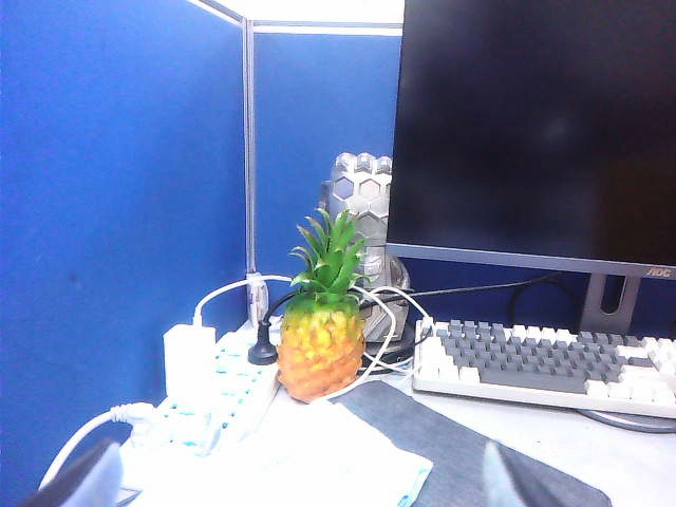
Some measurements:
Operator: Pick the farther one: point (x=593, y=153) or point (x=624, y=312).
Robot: point (x=624, y=312)
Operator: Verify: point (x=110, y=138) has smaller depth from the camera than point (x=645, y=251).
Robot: yes
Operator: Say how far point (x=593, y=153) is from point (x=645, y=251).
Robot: 12.8 cm
